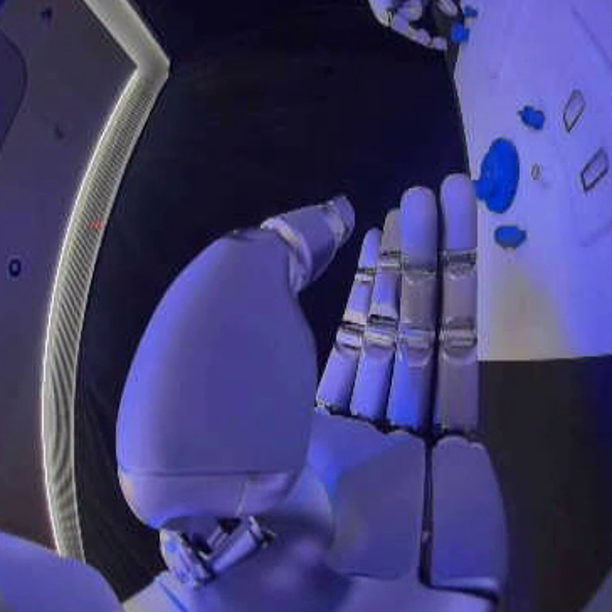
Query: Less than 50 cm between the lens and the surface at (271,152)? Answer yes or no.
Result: No
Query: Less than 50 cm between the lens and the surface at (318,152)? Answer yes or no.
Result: No
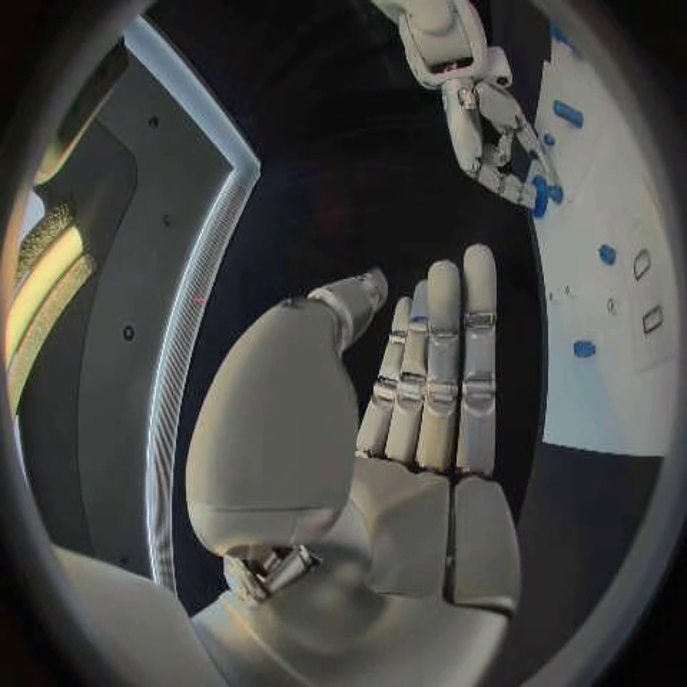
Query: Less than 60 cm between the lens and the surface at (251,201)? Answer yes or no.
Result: No
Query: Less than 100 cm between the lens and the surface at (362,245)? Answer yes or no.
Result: Yes
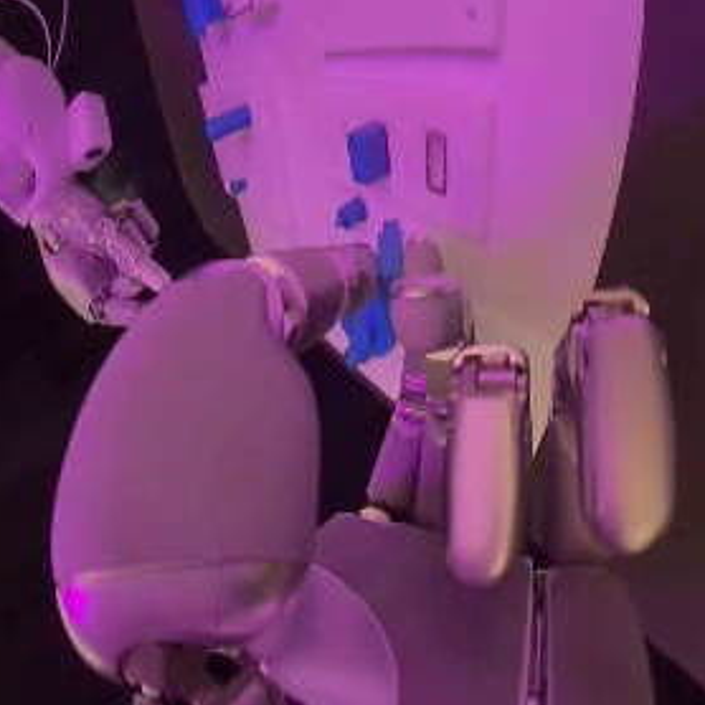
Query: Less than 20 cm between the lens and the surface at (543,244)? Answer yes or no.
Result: Yes
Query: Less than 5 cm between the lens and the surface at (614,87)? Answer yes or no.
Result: No
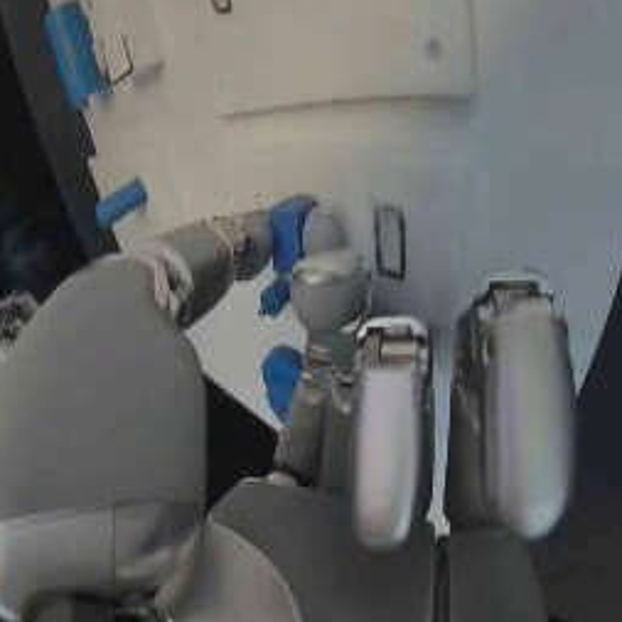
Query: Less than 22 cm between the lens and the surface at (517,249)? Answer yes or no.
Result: Yes
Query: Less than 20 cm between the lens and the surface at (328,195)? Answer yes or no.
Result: Yes
